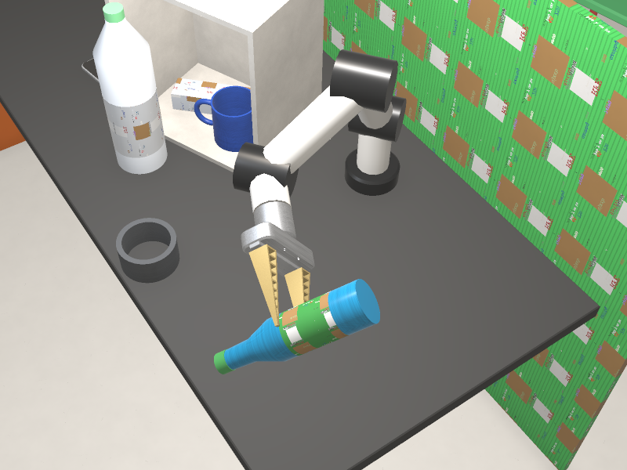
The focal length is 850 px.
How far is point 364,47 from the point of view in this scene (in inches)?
75.37

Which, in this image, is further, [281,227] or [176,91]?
[176,91]

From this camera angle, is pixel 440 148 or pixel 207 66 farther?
pixel 440 148

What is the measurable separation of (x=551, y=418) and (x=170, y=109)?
1095 millimetres

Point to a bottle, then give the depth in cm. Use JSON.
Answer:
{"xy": [129, 93], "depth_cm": 134.2}

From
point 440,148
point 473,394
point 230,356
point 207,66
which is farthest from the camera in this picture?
point 440,148

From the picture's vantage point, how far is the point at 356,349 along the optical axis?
1.260m

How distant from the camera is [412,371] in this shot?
1238 millimetres

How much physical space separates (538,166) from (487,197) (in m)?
0.196

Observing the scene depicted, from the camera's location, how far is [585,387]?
69.55 inches

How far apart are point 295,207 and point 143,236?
257mm

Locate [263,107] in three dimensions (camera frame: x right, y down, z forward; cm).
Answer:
(-7.9, -20.2, 135.2)

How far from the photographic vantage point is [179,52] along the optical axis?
5.216 ft

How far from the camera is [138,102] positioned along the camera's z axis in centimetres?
136.2

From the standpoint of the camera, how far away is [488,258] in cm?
137.3

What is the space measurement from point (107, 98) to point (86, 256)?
1116mm

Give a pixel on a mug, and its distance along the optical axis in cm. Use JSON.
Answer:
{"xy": [229, 126], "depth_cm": 145.9}

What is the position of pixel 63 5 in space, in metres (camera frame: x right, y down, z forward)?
(-0.526, -0.483, 1.790)

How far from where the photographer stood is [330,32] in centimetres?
201.6
